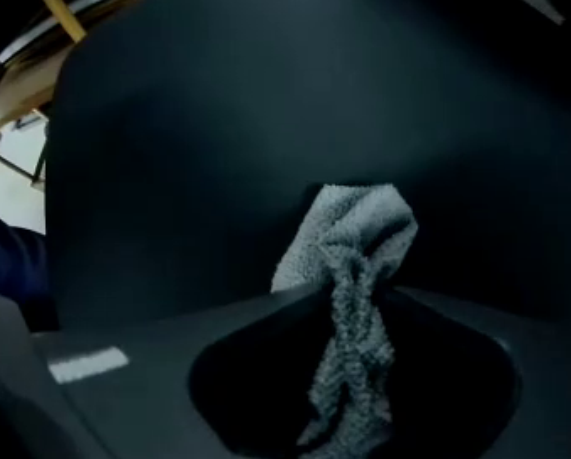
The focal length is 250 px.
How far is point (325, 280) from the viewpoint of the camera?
0.354ft

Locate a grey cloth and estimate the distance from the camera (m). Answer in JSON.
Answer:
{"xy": [349, 289], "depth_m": 0.105}

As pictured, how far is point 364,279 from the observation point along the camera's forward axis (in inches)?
4.18

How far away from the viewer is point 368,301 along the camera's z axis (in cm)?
10.5

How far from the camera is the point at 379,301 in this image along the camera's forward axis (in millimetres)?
102

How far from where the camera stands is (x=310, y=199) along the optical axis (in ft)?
0.416

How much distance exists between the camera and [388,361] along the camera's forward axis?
0.096 meters

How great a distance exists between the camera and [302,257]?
0.121 meters

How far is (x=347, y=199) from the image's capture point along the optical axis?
0.114 m

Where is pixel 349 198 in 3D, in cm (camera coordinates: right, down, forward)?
(2.9, -1.4, 11.4)

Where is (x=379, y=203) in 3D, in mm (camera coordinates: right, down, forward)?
(42, -11, 108)

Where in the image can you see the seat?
(330, 80)
